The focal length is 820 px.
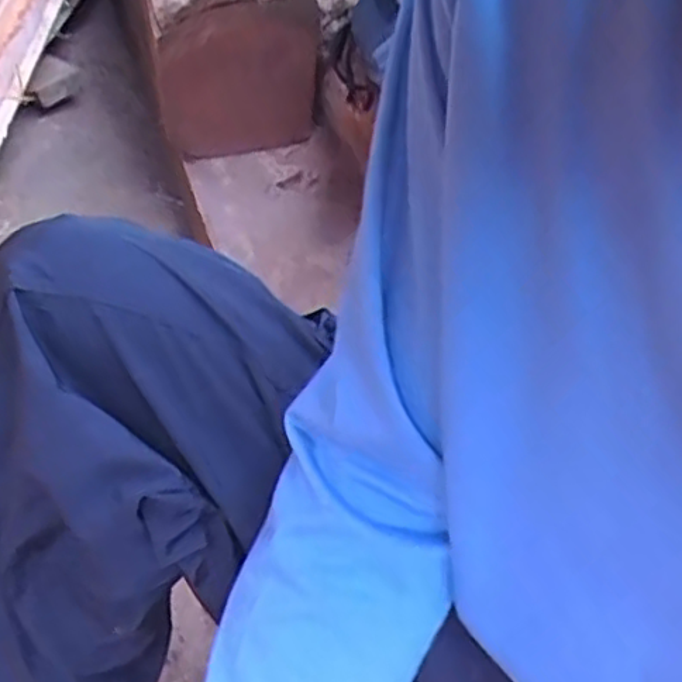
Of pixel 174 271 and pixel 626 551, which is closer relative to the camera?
pixel 626 551

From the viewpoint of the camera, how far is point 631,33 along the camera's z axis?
22.4cm

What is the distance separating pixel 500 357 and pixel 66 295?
0.696 ft

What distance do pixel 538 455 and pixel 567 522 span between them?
3.0 cm

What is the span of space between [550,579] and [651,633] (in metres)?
0.042

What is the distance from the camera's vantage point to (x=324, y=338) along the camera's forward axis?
0.448 meters

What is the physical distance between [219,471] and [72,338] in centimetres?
9.8

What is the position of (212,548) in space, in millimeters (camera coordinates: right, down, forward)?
(-66, 106, 416)

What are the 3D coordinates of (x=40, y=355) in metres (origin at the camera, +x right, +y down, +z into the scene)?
(-0.139, 0.007, 0.375)

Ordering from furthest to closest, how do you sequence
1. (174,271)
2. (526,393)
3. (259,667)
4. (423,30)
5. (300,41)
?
(300,41) > (174,271) > (259,667) > (526,393) > (423,30)

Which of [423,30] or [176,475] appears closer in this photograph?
[423,30]

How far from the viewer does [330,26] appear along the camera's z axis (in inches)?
40.65

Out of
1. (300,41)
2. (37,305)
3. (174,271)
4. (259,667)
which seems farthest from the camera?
(300,41)

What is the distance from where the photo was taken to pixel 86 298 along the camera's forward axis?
39.1 cm

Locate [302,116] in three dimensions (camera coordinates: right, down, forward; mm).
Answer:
(-51, -296, 1074)

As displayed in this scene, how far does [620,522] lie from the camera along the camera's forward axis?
299 millimetres

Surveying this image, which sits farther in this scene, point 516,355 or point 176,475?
point 176,475

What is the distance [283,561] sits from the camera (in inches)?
13.81

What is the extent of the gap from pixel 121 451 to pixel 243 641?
101mm

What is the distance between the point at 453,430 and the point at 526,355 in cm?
4.8

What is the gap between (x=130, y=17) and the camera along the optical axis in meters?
1.569

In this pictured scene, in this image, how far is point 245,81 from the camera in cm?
97.7

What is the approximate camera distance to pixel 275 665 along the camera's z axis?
344mm
